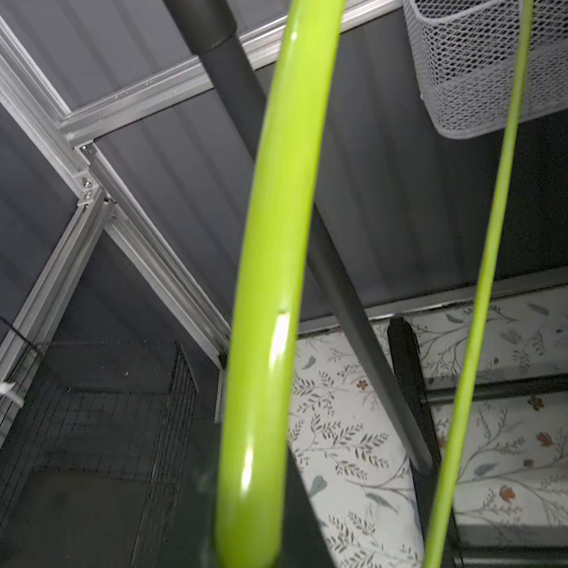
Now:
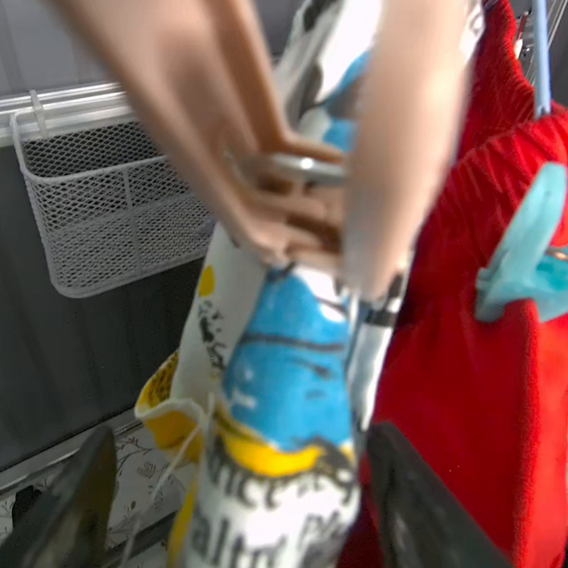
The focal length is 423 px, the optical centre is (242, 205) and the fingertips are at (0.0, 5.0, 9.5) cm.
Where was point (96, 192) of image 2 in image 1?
[488, 28]
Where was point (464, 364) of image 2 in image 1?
out of view
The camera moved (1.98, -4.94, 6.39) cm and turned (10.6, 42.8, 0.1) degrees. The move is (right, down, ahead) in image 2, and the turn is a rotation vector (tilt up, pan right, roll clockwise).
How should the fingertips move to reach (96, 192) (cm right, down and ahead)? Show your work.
Same point in image 1: (488, 28)
Lens distortion: small, but non-square pixels can throw off triangulation
Depth ≈ 30.7 cm
Right of the camera ≈ -10.5 cm
Down from the camera ≈ -0.8 cm
From the fingertips = (right, down, depth) − fingertips = (-10.5, -0.8, 30.7) − (0.0, 5.0, 9.5) = (-10.5, -5.8, 21.2) cm
Would the fingertips close on that exact spot? no
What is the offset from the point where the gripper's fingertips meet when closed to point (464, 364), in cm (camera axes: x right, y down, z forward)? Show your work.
Same point in image 1: out of view, so can't triangulate
Depth ≈ 14.8 cm
Right of the camera ≈ 7.8 cm
Down from the camera ≈ 5.2 cm
From the fingertips = (right, down, depth) − fingertips = (7.8, 5.2, 14.8) − (0.0, 5.0, 9.5) = (7.8, 0.2, 5.3) cm
Would the fingertips close on that exact spot? no
